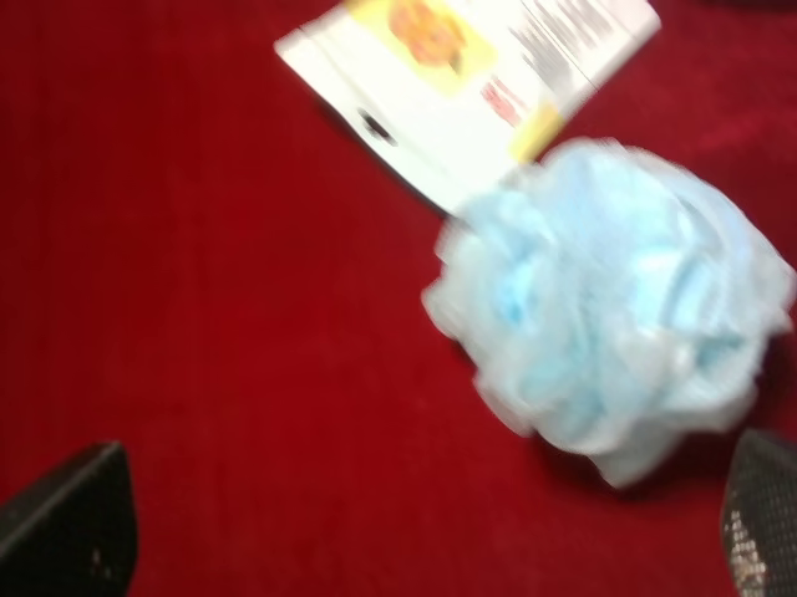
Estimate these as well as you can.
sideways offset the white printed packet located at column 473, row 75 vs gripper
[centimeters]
right 3.7 cm
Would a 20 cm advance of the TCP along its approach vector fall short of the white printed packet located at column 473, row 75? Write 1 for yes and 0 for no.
1
